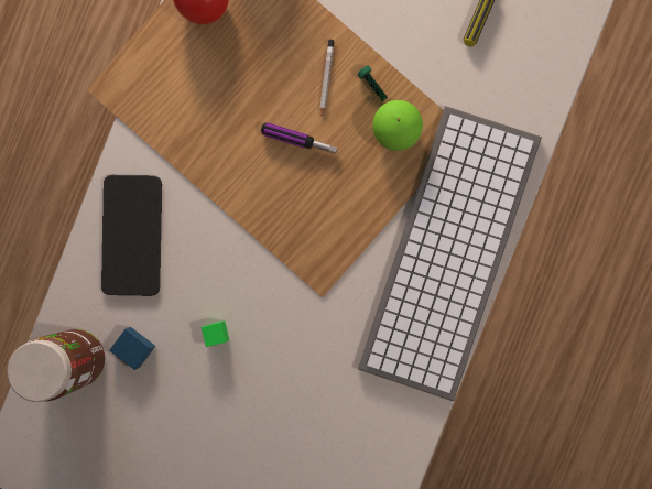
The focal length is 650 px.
Q: Tell me which of point x=56, y=224 and point x=471, y=271 is more distant from the lens. Answer in a sentence.
A: Point x=56, y=224 is further.
Q: Looking at this photo, what's the depth of the pencil located at x=326, y=76? Tell me briefly.
A: Somewhere near 33.7 in.
Q: The phone located at x=131, y=235 — depth? Tell me briefly.
A: 34.1 in from the camera.
Q: Tell me the distance from the viewpoint to point x=39, y=205. Tell me briefly.
A: Roughly 62.5 in.
Q: Could you estimate how far the block located at x=132, y=348 is from the camera? Answer in a sentence.
A: It's about 33.5 in away.
Q: Check whether point x=482, y=345 lies at a greater depth than the jar located at x=55, y=365.
A: Yes.
Q: Camera distance of point x=286, y=111? Answer in a sentence.
A: That's 34.0 in.
Q: Please determine how far apart the jar located at x=55, y=365 and the pencil located at x=326, y=76 are. Tell me briefly.
A: Looks like 19.1 in.
